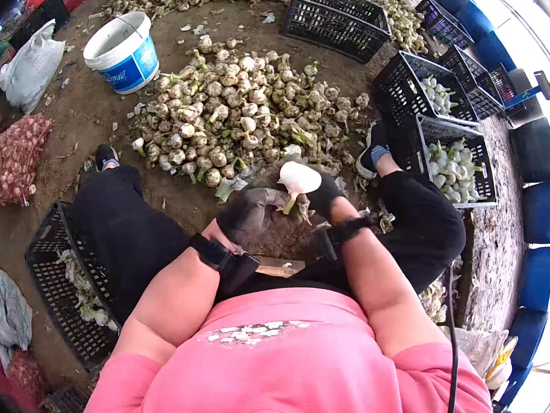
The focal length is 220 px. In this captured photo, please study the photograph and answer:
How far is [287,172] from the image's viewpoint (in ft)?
1.012

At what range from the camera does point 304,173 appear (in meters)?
0.311

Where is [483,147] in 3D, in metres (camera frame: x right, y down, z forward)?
(0.836, -0.246, 0.562)

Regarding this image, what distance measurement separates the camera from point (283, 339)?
0.178 m

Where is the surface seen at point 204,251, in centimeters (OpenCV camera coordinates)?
(-10.5, 6.6, 31.2)

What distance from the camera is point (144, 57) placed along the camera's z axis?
537mm

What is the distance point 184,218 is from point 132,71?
1.834 feet

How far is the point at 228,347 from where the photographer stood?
0.172 m

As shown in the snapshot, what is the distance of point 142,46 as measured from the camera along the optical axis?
487mm

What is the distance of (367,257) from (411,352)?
0.176 meters

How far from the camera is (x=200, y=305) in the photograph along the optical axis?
267 mm

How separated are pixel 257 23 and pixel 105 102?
2.424 ft

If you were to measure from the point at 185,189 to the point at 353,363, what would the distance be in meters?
0.631

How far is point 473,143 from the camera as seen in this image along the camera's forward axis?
588 millimetres

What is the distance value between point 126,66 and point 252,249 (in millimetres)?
747

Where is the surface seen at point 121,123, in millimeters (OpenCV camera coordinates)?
(-554, -300, 616)

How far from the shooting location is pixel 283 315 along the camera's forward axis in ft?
0.785
